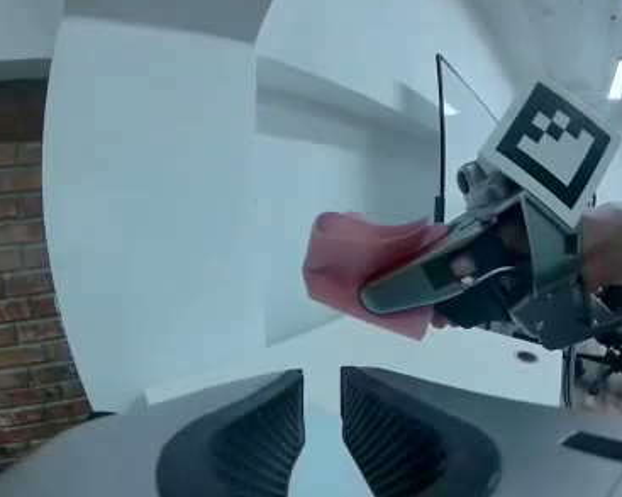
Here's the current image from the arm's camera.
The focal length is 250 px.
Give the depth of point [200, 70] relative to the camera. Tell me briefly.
The camera's distance to point [200, 70] comes out to 17.3 inches.
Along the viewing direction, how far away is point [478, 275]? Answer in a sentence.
Seen from the camera, point [478, 275] lies at a depth of 5.3 inches.
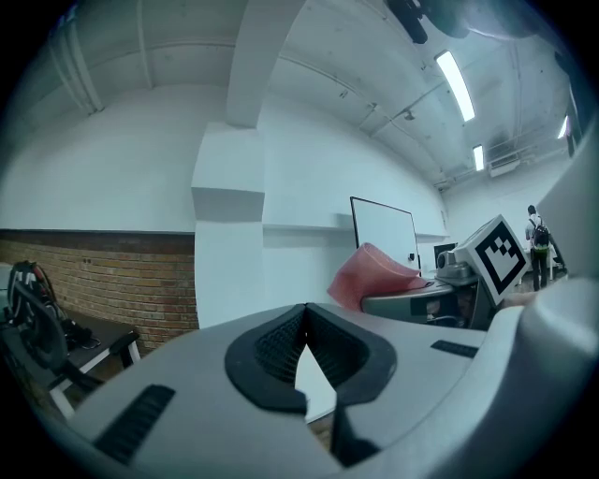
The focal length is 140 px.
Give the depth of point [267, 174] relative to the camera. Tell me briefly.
The camera's distance to point [267, 174] comes out to 40.5 inches.
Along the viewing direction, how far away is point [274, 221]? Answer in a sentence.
Seen from the camera, point [274, 221] lies at a depth of 38.8 inches.
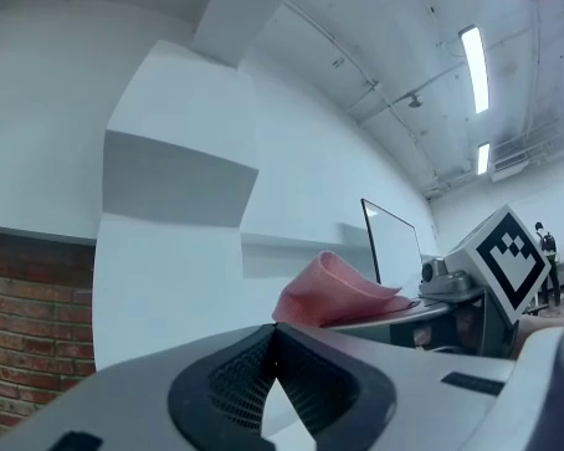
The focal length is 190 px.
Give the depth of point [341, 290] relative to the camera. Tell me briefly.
The camera's distance to point [341, 290] comes out to 4.8 inches.
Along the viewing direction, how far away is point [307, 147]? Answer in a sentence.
Seen from the camera, point [307, 147] lies at a depth of 46.2 inches.
